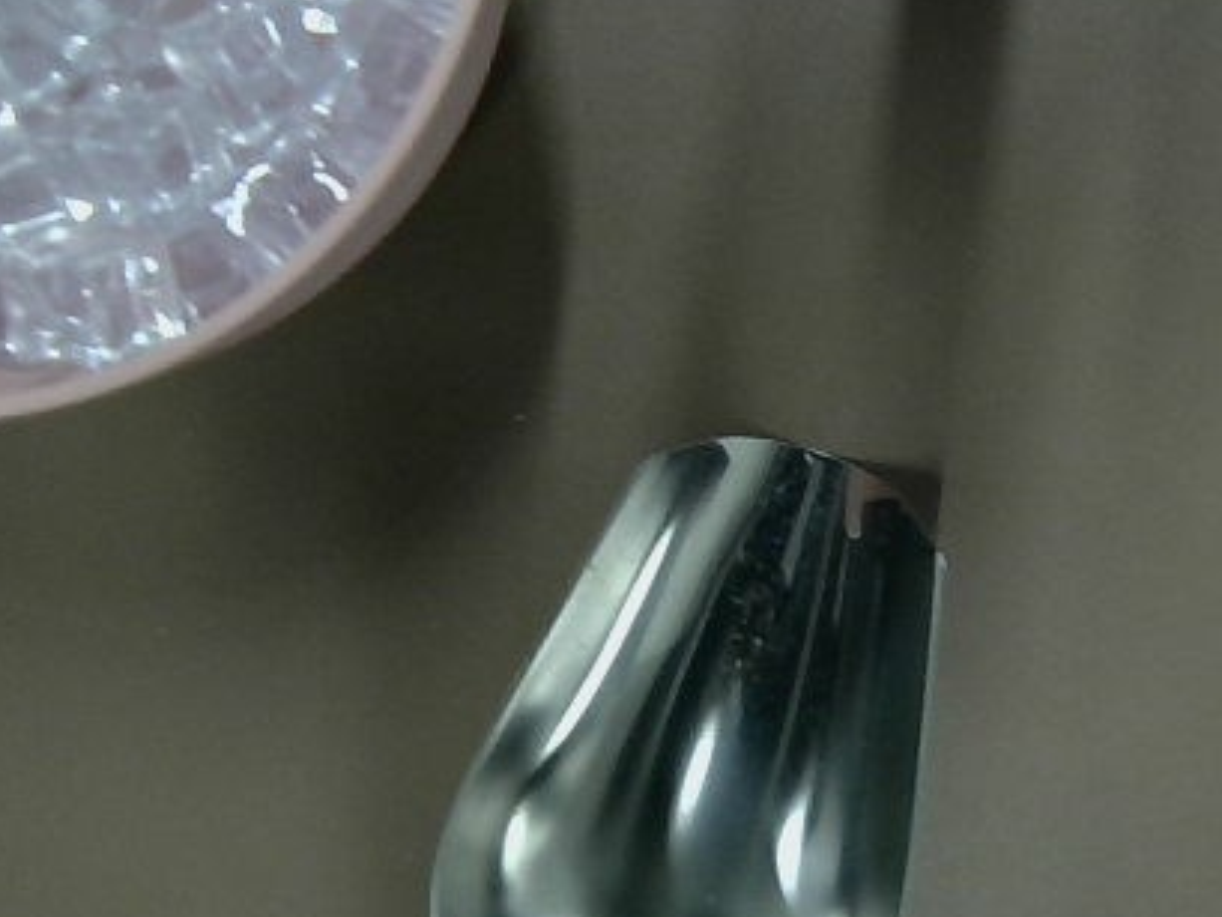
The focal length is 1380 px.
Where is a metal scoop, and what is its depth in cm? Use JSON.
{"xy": [688, 804], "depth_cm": 29.7}
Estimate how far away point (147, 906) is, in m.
0.332
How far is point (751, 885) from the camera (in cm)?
29.7
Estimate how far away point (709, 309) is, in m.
0.317
